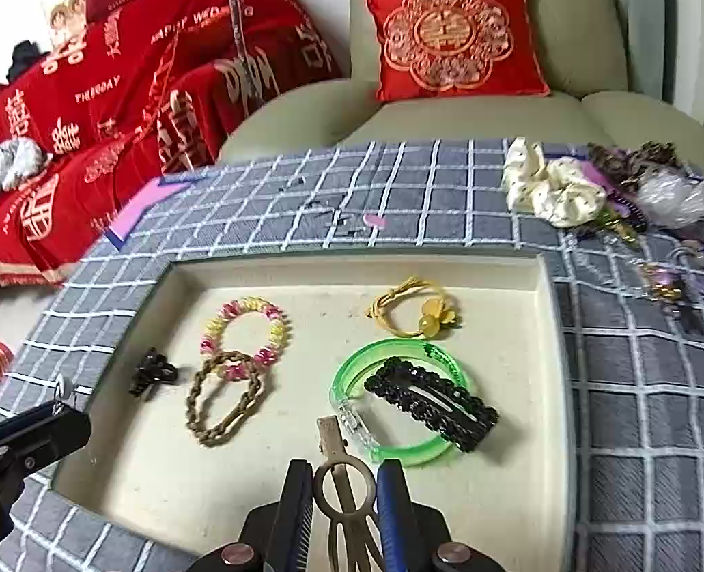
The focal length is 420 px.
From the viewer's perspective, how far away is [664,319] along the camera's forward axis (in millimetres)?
234

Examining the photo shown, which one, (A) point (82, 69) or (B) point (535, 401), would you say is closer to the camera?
(B) point (535, 401)

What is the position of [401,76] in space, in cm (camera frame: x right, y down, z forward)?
(11.7, -50.5, 90.7)

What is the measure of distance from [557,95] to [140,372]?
0.987 metres

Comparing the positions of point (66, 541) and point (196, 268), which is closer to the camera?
point (66, 541)

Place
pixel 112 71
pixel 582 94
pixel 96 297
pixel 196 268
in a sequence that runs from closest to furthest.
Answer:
pixel 196 268 < pixel 96 297 < pixel 582 94 < pixel 112 71

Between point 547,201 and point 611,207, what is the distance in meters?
0.060

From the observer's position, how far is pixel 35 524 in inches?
8.05

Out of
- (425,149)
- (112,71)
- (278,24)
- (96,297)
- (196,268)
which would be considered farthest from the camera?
(112,71)

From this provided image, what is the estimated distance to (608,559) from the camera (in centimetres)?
14.1

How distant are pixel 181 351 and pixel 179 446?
0.267ft

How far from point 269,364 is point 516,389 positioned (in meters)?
0.155

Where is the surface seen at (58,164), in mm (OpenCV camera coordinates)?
(-1220, -586, 1424)

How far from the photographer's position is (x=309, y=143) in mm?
744

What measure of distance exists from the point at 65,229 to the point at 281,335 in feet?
4.276

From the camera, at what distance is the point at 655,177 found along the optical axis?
292mm

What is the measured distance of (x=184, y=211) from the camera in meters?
0.475

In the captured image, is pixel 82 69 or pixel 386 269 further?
pixel 82 69

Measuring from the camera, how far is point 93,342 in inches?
13.19

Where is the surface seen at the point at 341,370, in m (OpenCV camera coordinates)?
(-0.006, 0.048, 0.236)

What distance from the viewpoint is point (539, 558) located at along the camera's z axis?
15.1cm

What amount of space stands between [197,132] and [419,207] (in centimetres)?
75.1

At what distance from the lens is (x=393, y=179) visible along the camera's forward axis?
0.415 m
